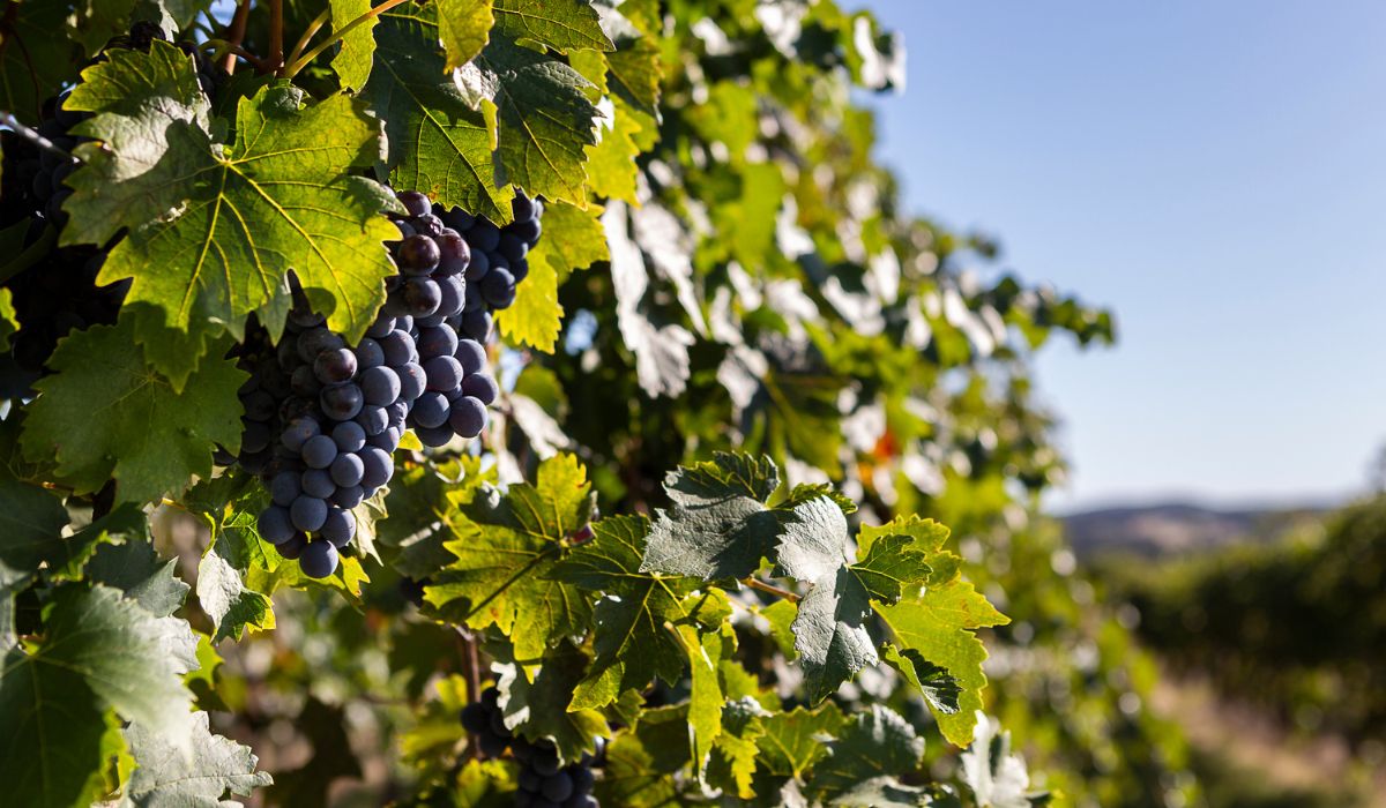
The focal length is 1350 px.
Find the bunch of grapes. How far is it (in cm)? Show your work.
Pixel: (360, 396)
Edge pixels: (266, 538), (466, 244)
Size in the image = √((466 − 266)² + (538 − 244)²) = 356 px
Actual size ≈ 14.5 cm
Distance from the camera = focal length × actual size / size in the image = 1350 × 14.5 / 356 = 55.0 cm
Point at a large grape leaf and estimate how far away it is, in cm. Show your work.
Pixel: (226, 204)
Edge pixels: (68, 104), (393, 274)
Size in the image = √((393 − 68)² + (274 − 104)²) = 367 px
Actual size ≈ 14.0 cm
Distance from the camera = focal length × actual size / size in the image = 1350 × 14.0 / 367 = 51.5 cm
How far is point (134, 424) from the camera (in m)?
0.534
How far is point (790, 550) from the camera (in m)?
0.574
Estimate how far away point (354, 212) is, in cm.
52.4
